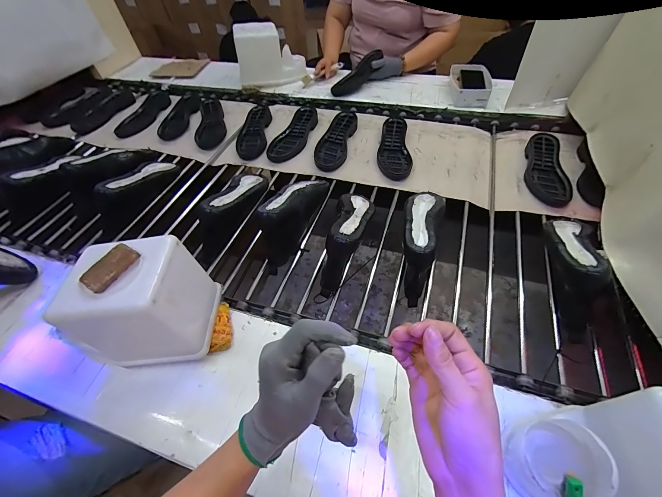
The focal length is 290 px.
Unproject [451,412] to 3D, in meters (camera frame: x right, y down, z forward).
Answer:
(0.089, 0.120, 0.216)

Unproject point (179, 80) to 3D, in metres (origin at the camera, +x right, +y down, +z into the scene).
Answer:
(-0.621, -0.690, 1.210)

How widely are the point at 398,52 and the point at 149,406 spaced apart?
1.333 m

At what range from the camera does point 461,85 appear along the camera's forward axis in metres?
1.031

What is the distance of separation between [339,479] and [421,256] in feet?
1.220

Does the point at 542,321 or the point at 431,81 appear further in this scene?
the point at 431,81

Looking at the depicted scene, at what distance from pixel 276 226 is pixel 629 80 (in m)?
0.840

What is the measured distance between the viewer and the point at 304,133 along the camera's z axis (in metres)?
0.950

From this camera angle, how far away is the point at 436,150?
88.1 centimetres

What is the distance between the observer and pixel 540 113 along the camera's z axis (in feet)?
3.008

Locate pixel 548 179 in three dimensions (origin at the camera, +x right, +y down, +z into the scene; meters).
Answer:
(0.551, -0.175, 0.748)

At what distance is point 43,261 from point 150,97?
2.569 ft

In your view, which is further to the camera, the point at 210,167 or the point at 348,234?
the point at 210,167

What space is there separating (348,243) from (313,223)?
0.201m

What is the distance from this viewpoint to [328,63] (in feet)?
3.693

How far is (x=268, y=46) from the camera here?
105.1 cm

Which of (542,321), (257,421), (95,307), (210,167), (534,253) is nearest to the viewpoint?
(257,421)

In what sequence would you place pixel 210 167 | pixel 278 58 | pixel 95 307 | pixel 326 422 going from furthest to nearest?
pixel 278 58
pixel 210 167
pixel 95 307
pixel 326 422

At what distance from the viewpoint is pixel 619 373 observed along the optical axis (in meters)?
0.444

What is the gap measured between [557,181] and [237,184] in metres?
0.797

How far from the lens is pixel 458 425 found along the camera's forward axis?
0.212 m

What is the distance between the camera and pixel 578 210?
2.291ft
